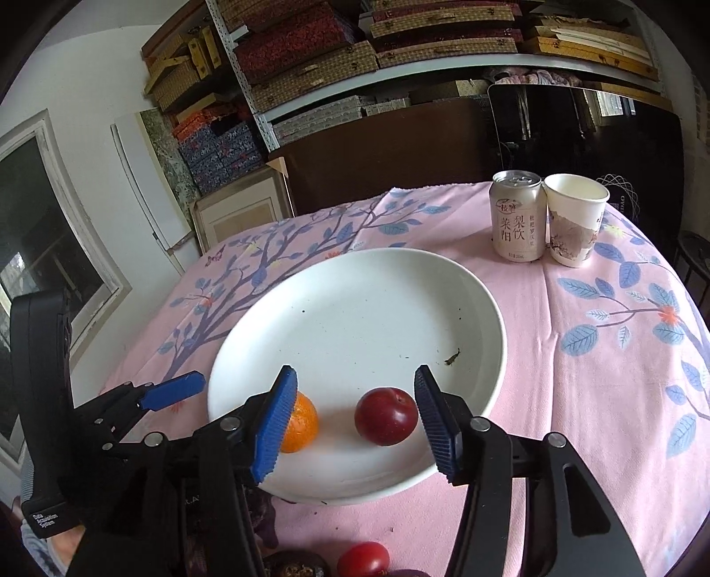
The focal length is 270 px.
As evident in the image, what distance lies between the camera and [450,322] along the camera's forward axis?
0.228 m

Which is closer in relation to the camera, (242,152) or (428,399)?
(428,399)

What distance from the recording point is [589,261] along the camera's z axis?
0.706ft

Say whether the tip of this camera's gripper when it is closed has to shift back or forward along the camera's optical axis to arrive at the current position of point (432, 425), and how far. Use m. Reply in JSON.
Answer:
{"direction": "back", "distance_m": 0.042}

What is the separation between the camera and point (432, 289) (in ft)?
0.842

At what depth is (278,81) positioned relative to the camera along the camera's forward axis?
0.796 meters

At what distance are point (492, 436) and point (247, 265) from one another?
0.476m

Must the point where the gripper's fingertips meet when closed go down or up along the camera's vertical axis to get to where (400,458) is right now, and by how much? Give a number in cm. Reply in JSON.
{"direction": "down", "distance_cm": 6.1}

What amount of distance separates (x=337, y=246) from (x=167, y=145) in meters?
1.471

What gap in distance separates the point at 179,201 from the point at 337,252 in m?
1.368

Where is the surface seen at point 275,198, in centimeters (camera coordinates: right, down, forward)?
(-35.7, -45.7, 109.7)

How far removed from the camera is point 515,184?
21.8 centimetres

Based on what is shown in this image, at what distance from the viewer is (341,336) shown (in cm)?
26.1

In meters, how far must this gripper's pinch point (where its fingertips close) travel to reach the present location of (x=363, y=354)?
0.107

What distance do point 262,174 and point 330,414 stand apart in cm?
114.4

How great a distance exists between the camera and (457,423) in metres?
0.077

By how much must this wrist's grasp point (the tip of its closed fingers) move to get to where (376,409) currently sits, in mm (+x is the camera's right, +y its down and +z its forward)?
(10, 26, 24)

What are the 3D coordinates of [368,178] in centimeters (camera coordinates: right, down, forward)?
(4.4, -49.1, 100.5)

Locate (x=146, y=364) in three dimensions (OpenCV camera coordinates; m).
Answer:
(-0.344, 0.100, 0.341)

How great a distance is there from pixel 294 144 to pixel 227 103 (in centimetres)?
74.4

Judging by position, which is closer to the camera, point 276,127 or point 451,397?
point 451,397

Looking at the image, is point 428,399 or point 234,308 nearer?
point 428,399

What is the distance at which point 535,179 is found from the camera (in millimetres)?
215

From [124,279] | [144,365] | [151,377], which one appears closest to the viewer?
[151,377]

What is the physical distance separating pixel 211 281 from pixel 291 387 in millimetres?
463

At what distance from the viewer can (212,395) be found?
0.207m

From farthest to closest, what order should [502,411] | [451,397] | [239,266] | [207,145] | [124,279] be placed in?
[207,145], [124,279], [239,266], [502,411], [451,397]
